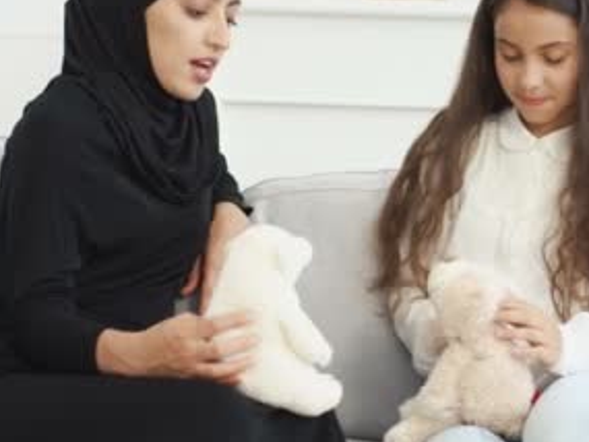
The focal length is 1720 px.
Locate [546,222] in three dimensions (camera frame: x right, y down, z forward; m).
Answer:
(0.32, 0.00, 2.18)

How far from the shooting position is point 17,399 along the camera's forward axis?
194cm

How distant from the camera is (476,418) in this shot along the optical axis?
2.01 meters

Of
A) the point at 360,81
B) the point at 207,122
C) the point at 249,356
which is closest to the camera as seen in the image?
the point at 249,356

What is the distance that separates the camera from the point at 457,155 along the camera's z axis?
2.25m

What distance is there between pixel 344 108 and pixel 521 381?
1.47 metres

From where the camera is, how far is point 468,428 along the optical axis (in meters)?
1.99

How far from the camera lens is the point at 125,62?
84.3 inches

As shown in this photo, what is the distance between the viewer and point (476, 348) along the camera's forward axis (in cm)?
199

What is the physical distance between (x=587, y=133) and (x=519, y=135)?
10cm

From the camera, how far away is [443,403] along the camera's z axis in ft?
6.59

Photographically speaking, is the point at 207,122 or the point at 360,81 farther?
the point at 360,81

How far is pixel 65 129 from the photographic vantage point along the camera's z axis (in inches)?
80.6

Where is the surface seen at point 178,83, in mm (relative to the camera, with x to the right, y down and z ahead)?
(-142, -169, 2118)

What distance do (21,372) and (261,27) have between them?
1534 mm

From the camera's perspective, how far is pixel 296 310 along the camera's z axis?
1915 mm

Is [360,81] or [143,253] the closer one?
[143,253]

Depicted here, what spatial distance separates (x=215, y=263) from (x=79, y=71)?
295 millimetres

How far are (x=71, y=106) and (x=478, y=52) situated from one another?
557mm

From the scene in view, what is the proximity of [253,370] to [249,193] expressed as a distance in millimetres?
517

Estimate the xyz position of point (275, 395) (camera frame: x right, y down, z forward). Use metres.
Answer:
(-0.02, 0.19, 1.89)

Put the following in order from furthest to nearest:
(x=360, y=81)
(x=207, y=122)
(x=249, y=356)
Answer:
(x=360, y=81), (x=207, y=122), (x=249, y=356)
